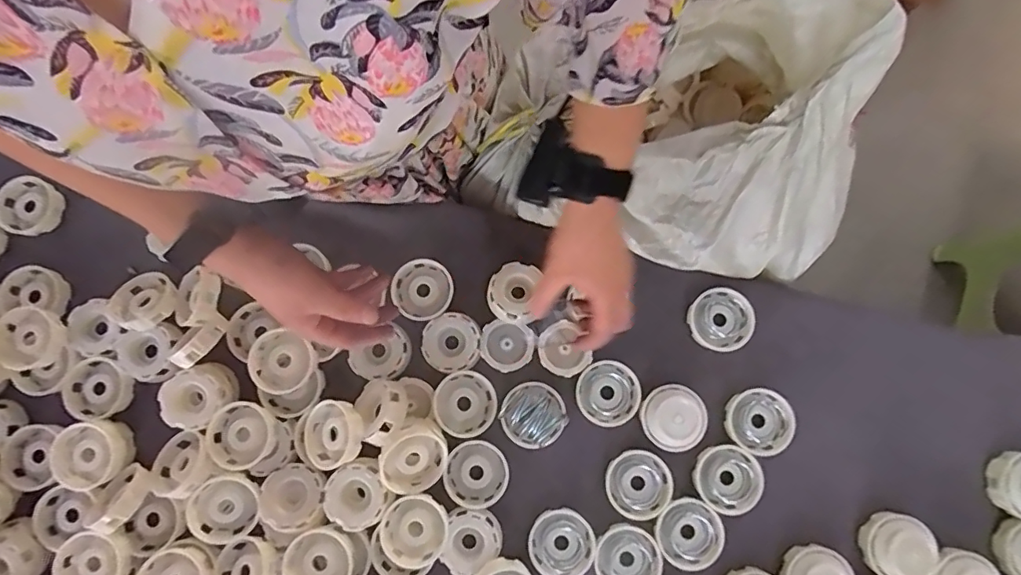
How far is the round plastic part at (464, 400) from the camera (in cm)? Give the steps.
Edge pixels: (464, 370), (464, 439)
Physical size ≈ 7.2 cm
Apparent size = 439 − 370 = 69 px
Focal length ≈ 510 px
Distance from the camera = focal length × physical size / apparent size = 510 × 7.2 / 69 = 53.2 cm
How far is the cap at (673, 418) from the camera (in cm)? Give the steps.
Edge pixels: (639, 418), (707, 418)
Physical size ≈ 7.1 cm
Apparent size = 707 − 639 = 68 px
Distance from the camera = focal length × physical size / apparent size = 510 × 7.1 / 68 = 53.2 cm
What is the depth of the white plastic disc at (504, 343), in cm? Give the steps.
Edge pixels: (479, 345), (535, 345)
Physical size ≈ 6.0 cm
Apparent size = 535 − 479 = 56 px
Distance from the camera = focal length × physical size / apparent size = 510 × 6.0 / 56 = 54.6 cm
